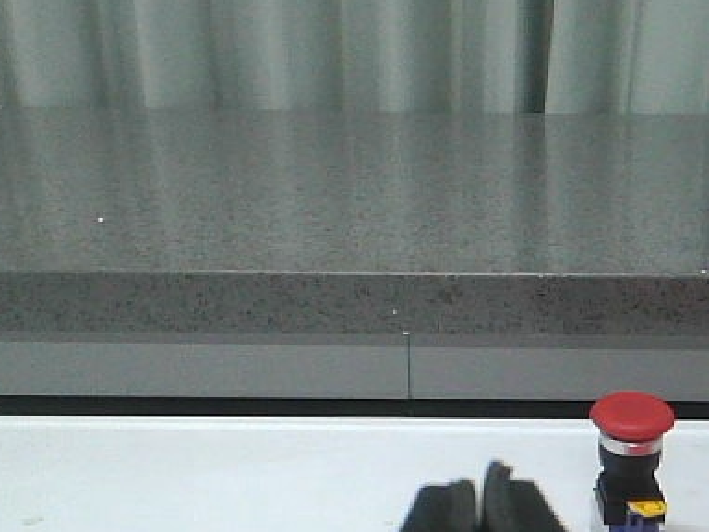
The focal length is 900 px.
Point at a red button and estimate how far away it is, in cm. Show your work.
Position in the image: (632, 418)
Opposite edges: (591, 417), (674, 417)
Size in the image = 674 − 591 = 83 px
Real size ≈ 3.8 cm
Depth = focal length × real size ÷ size in the image = 900 × 3.8 ÷ 83 = 41.2 cm
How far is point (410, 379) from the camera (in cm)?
57.8
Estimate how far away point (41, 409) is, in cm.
59.7
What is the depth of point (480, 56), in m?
1.071
